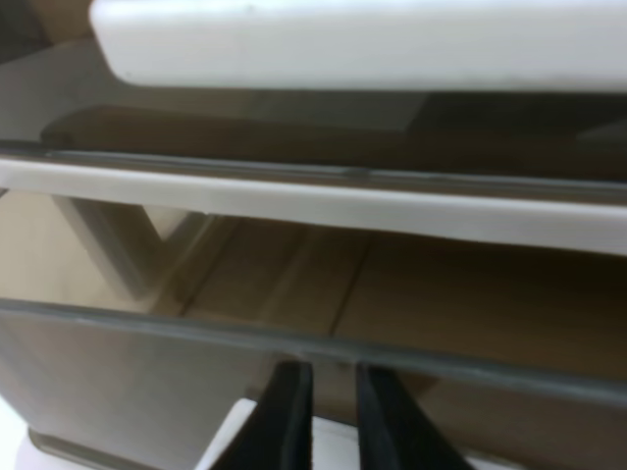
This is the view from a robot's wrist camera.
<question>The point at (389, 396) vs the point at (423, 64): is the first one farther from the camera? Return JSON.</question>
<answer>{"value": true}</answer>
<question>Which is nearer to us in this shot, the point at (189, 64) or the point at (357, 362)? Return JSON.</question>
<answer>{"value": "point at (189, 64)"}</answer>
<question>Would you say the point at (464, 464) or the point at (398, 380) is farther from the camera? Return JSON.</question>
<answer>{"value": "point at (398, 380)"}</answer>
<question>Please tell me the depth of the point at (433, 404) as seen from the camera. Use cm. Return JSON.</question>
<answer>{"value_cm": 12.1}</answer>
